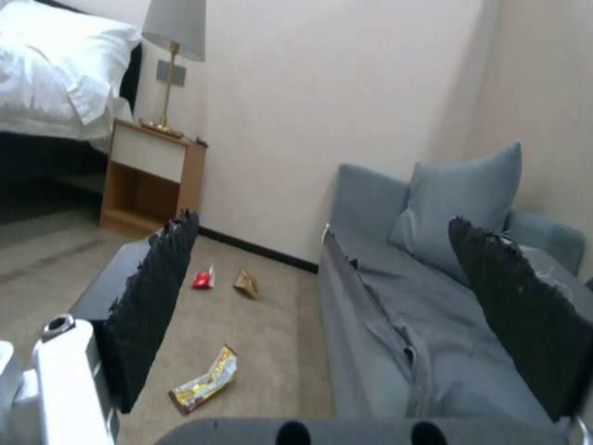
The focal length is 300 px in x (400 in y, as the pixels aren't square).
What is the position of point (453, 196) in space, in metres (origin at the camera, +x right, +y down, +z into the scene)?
(0.735, -0.093, 1.418)

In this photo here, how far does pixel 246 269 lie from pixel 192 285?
1.434 feet

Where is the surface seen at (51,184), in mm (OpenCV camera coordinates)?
(-1618, -187, 1959)

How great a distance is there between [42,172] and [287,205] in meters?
1.244

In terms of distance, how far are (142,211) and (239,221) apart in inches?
22.48

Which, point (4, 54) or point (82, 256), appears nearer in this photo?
point (4, 54)

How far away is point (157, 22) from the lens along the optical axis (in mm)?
1495

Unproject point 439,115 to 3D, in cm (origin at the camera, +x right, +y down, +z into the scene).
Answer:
(90.5, -51.5, 192.0)

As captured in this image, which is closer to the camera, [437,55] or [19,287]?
[19,287]

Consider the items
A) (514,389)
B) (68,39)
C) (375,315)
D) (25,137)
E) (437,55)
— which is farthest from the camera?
(437,55)

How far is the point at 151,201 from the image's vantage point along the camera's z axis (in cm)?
186.3

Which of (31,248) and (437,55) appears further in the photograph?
(437,55)

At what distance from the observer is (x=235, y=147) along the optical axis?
194.3 cm

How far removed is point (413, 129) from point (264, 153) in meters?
0.964

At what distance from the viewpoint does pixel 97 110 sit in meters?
1.334

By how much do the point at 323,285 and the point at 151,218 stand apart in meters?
1.018

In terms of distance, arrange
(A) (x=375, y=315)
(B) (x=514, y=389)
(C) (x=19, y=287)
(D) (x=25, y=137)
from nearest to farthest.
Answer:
(B) (x=514, y=389)
(A) (x=375, y=315)
(C) (x=19, y=287)
(D) (x=25, y=137)

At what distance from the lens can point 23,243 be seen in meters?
1.188

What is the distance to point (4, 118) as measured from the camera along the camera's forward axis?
3.303ft

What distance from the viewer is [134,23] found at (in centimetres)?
186.6

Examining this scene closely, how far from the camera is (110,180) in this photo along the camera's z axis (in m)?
1.574

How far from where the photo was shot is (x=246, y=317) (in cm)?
123.4

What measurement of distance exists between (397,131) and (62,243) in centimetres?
185.1
